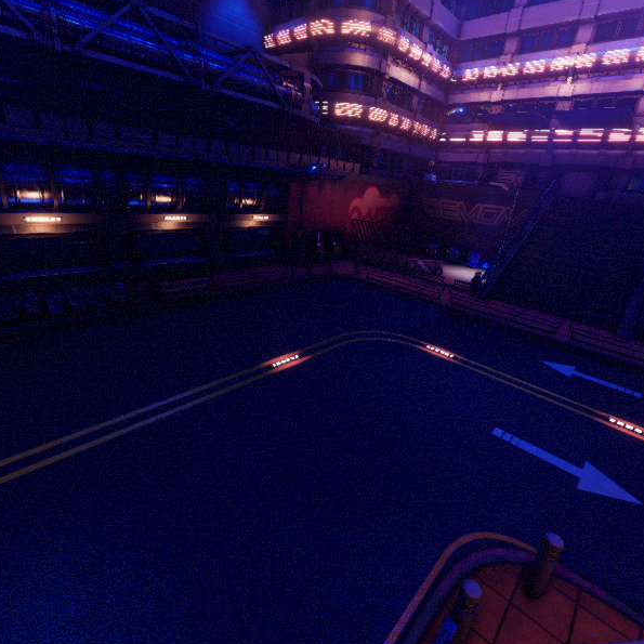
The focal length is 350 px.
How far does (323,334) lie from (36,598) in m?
9.81

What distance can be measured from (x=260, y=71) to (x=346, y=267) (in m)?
11.7

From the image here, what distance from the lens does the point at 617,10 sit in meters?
22.3

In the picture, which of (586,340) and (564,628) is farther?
(586,340)

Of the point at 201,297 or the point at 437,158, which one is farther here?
the point at 437,158

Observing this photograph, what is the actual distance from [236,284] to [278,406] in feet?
33.4

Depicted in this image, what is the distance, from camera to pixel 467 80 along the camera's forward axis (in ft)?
95.7

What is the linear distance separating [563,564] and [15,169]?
764 inches

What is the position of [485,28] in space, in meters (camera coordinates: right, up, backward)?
(13.37, 23.95, -27.66)

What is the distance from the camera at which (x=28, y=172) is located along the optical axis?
13217 millimetres

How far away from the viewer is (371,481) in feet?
22.5

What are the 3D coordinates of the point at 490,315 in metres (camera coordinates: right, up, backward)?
(8.04, 0.31, -16.23)

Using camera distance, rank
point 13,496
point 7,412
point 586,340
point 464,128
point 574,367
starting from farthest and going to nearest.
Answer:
point 464,128 > point 586,340 > point 574,367 > point 7,412 > point 13,496

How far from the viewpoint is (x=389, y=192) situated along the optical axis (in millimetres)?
28721

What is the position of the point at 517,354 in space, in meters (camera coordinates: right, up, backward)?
(7.43, -1.23, -12.92)

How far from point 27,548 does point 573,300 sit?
21.6 m

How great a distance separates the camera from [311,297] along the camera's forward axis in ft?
56.8

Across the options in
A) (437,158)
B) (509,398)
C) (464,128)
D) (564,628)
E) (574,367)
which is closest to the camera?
(564,628)

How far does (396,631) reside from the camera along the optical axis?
15.0ft

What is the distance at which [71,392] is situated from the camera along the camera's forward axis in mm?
8789

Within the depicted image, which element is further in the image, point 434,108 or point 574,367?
point 434,108

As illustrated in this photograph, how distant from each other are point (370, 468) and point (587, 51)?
32830 mm

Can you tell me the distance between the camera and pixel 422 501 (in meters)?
6.50
